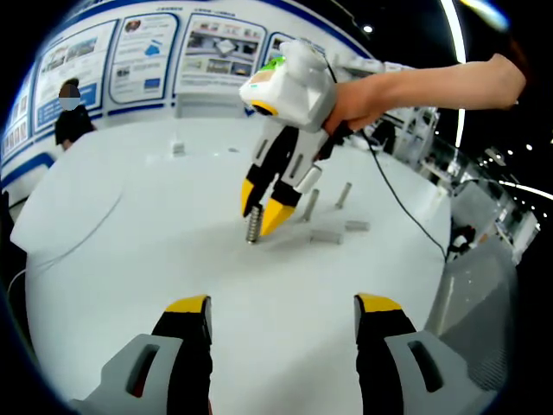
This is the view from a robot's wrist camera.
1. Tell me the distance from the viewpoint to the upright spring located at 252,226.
0.224 m.
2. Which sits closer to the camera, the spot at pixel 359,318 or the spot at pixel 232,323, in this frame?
The spot at pixel 359,318.
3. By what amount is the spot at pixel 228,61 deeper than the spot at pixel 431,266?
1.207 m.
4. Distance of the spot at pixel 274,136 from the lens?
0.196 m.
